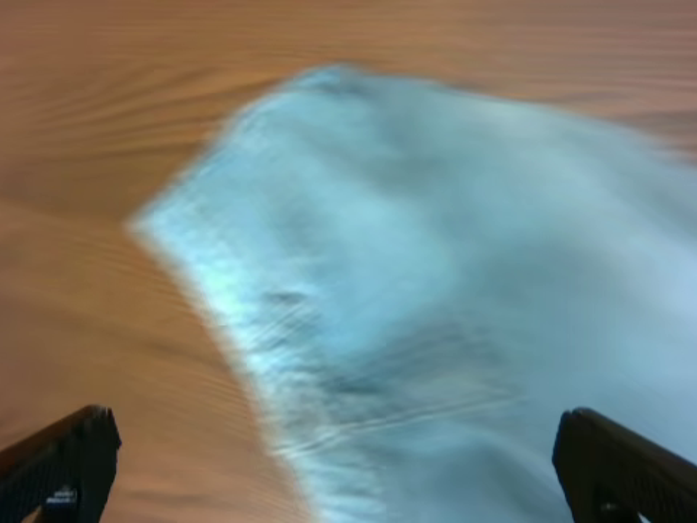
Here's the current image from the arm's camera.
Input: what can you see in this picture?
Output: a piece of light blue denim clothing, a brown wooden surface and two black gripper fingers.
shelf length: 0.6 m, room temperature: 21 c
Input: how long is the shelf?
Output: 0.6 m
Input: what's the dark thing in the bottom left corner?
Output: it looks like one of the gripper's black fingers.
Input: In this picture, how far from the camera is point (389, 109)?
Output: 28.7 cm
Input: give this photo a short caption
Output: light blue denim on a wooden surface
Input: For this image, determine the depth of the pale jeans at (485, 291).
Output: 26.1 cm
